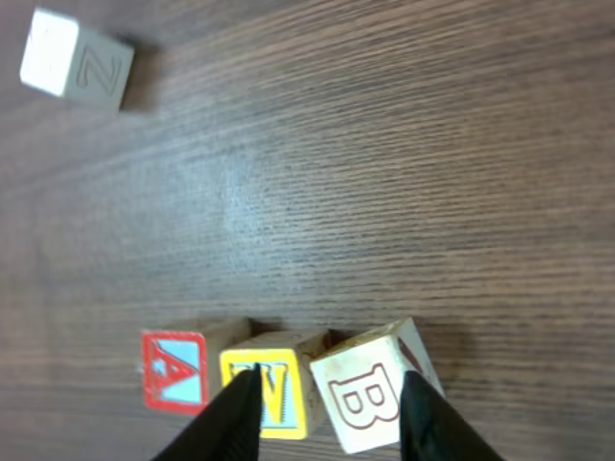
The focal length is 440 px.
**Question:** how much do we shift the wrist sideways to center the fingers on the red-faced cube at 182,347
Round it.
**Answer:** Left by 5 cm

**Question:** Quick one: fingertip distance to the white cube at 74,68? Round it.
**Answer:** 17 cm

**Question:** What is the remaining forward travel for the fingers to reach the red-faced cube at 182,347? Round it.
**Answer:** 5 cm

